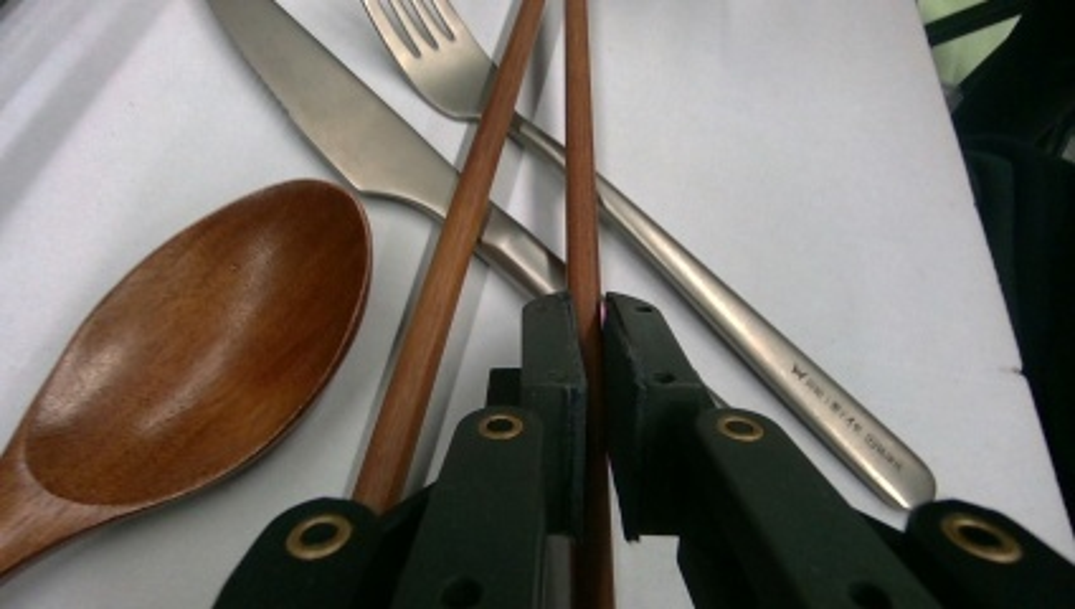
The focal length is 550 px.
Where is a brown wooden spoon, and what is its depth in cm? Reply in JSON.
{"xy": [199, 361], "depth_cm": 9.4}
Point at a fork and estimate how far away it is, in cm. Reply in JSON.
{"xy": [450, 69], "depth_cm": 14.5}
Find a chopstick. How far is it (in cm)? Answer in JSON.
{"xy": [389, 452], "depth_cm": 8.6}
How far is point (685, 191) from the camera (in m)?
0.143
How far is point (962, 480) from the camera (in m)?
0.119
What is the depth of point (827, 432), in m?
0.116
